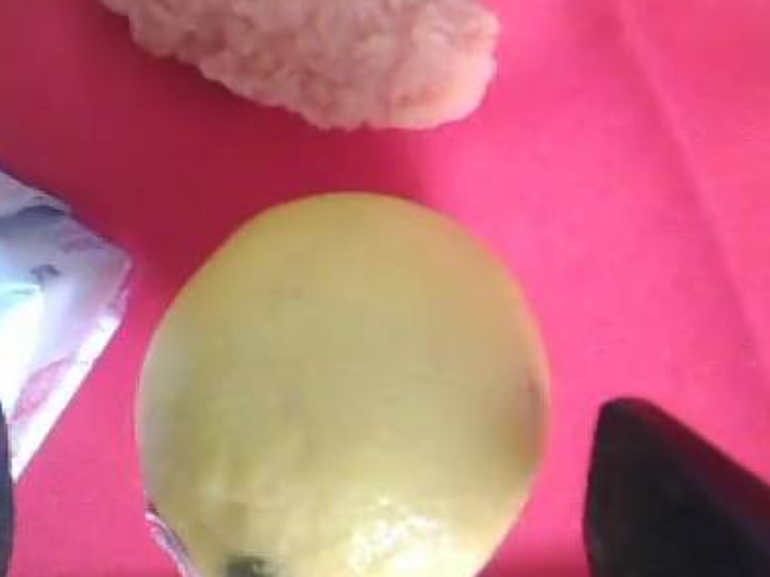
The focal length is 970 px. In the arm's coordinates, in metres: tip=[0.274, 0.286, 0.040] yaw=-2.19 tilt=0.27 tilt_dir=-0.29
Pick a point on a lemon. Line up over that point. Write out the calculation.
Lemon: at (338, 413)
Going straight down, the gripper lands at: (309, 468)
Gap right in the picture ≈ 0.003 m
Gap up in the picture ≈ 0.010 m
Picture right, in the arm's axes = (cos(yaw), sin(yaw)) = (cos(-2.19), sin(-2.19)) = (-0.580, -0.814)
Picture up, in the arm's axes = (-sin(yaw), cos(yaw)) = (0.814, -0.580)
Move = gap right × picture right + gap up × picture up = 0.003 × (-0.580, -0.814) + 0.010 × (0.814, -0.580) = (0.006, -0.008) m
Goal = tip + move = (0.274, 0.286) + (0.006, -0.008) = (0.280, 0.278) m
Length of the move = √(0.006² + (-0.008)²) = 0.010 m
Lined up before moving (within 0.02 m)? 0.010 < 0.02, so yes
